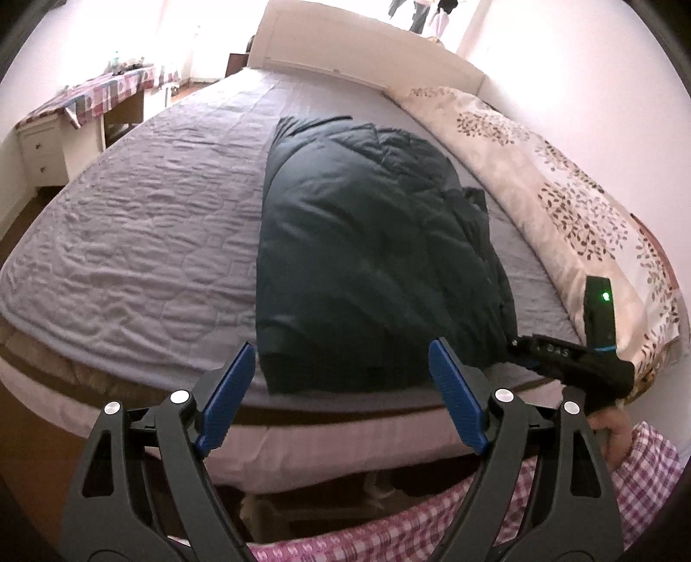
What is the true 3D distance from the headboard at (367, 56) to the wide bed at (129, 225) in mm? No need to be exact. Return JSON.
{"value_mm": 1959}
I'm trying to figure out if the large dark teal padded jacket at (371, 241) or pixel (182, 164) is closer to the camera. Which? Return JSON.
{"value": "large dark teal padded jacket at (371, 241)"}
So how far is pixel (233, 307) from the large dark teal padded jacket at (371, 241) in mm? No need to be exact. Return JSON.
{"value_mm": 140}
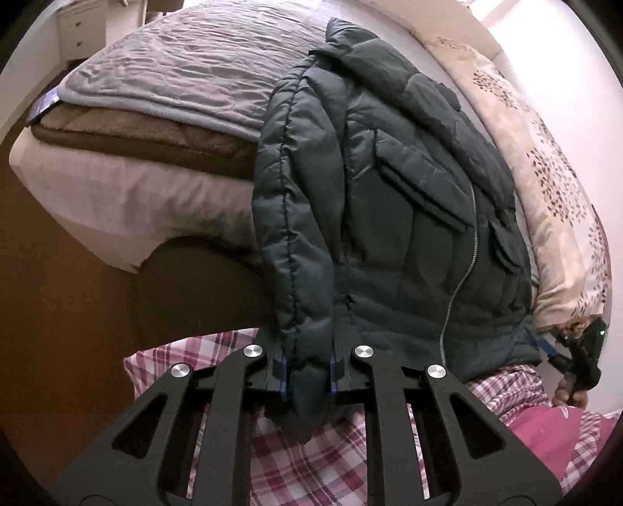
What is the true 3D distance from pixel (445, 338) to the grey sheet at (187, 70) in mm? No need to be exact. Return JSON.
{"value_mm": 399}
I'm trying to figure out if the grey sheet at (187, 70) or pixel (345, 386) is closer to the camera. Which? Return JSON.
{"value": "pixel (345, 386)"}
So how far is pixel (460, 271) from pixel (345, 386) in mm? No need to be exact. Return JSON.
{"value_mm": 216}
